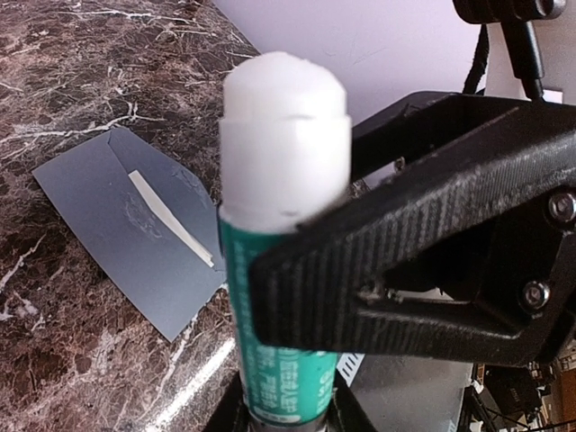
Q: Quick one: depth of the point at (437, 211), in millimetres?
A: Close to 39 mm.
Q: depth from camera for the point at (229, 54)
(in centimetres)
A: Estimated at 56 cm.
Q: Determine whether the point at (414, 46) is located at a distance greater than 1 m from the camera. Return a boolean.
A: false
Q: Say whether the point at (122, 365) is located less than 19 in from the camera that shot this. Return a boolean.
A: true
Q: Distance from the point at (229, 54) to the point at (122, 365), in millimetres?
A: About 564 mm, straight-line.
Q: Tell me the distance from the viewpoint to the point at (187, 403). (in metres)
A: Somewhere near 0.24 m.
